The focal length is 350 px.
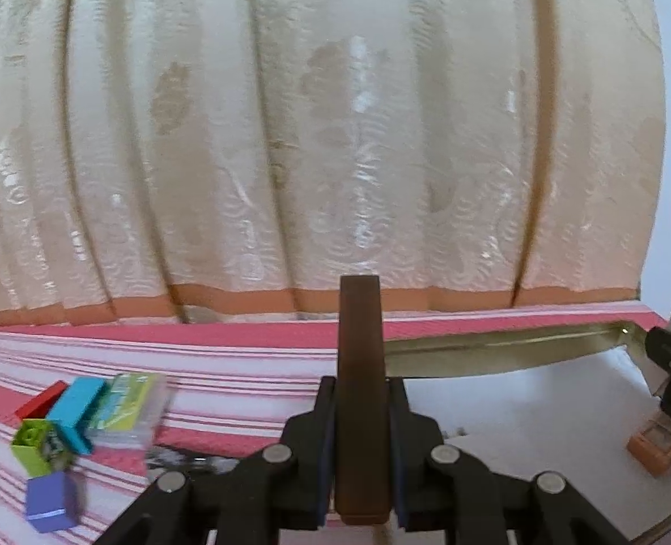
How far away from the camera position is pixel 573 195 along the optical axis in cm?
33.3

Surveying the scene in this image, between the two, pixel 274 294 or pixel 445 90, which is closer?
pixel 445 90

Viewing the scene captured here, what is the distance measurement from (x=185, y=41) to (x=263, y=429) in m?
0.37

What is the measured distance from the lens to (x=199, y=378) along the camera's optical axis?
0.29 metres

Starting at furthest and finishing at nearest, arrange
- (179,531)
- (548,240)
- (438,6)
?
(548,240) → (438,6) → (179,531)

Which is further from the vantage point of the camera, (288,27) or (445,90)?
(445,90)

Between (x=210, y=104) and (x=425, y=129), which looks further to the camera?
(x=425, y=129)

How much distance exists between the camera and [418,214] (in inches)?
13.99

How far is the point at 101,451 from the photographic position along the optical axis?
199 millimetres

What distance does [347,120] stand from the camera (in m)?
0.32

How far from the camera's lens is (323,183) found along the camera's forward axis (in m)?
0.35

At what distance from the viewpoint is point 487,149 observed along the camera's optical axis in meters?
0.33

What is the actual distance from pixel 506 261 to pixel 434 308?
0.347ft

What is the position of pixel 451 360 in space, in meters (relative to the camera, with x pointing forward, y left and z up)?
(0.264, -0.094, -0.071)

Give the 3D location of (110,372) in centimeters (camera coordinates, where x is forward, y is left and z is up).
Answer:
(29.8, 23.9, -9.8)

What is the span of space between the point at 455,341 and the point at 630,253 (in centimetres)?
36.5

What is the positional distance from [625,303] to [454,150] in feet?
1.23

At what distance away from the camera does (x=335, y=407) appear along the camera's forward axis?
98mm

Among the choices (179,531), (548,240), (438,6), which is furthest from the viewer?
(548,240)

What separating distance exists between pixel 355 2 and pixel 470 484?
14.55 inches

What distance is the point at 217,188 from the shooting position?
0.34 meters

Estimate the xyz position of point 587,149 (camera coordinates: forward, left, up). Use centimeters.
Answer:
(31.1, -29.2, 15.4)

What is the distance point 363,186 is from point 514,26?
0.25 m
